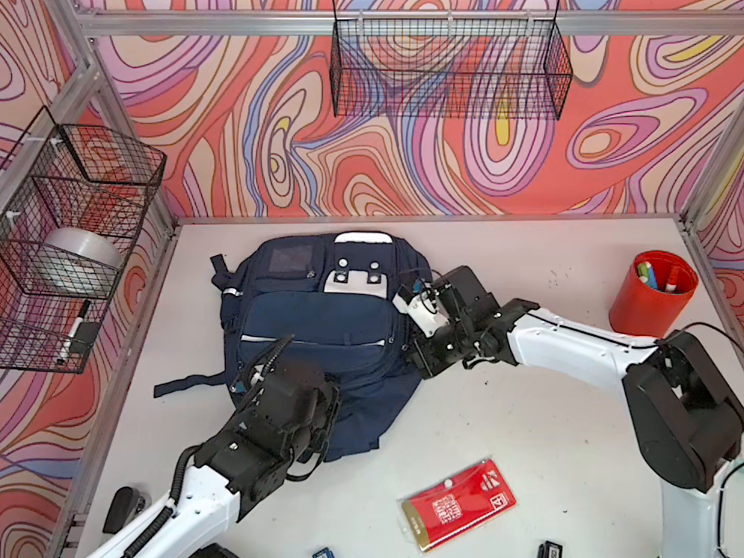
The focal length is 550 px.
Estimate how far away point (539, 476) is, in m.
0.868
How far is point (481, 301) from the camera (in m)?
0.761
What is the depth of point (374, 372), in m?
0.859
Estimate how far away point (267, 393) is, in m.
0.608
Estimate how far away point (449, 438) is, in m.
0.912
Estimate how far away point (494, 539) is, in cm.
81.4
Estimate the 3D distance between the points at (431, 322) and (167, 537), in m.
0.469
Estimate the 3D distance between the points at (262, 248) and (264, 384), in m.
0.524
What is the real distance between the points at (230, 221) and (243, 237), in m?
0.047
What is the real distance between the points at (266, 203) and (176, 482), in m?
0.812
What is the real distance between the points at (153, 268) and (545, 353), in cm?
91.6
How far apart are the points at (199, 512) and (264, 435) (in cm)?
11.6
